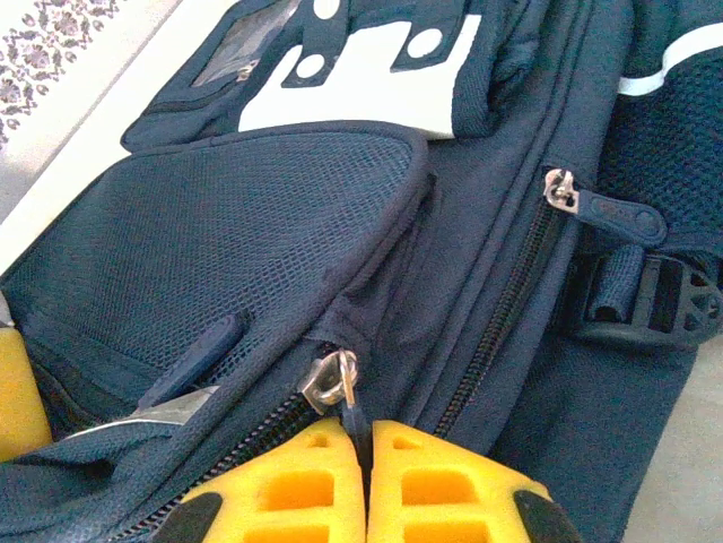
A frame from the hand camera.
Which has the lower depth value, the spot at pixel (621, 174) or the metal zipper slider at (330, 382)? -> The metal zipper slider at (330, 382), I think.
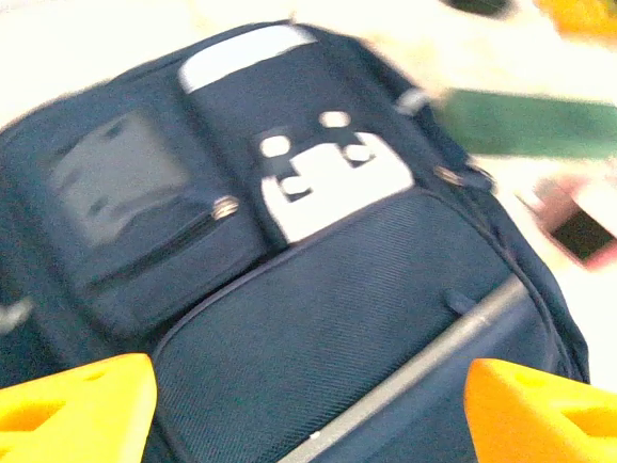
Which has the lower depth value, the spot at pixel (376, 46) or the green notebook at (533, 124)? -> The green notebook at (533, 124), I think.
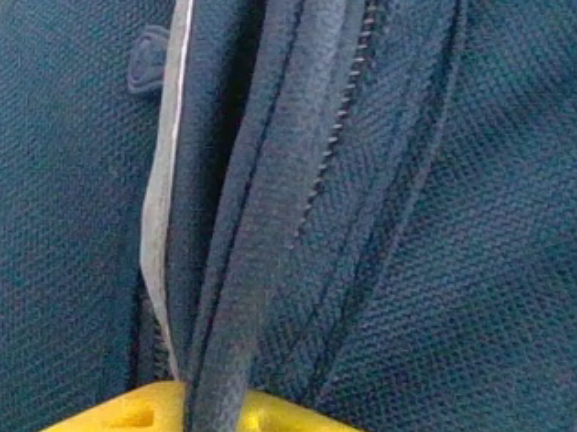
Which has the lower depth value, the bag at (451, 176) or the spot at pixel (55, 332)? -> The bag at (451, 176), I think.
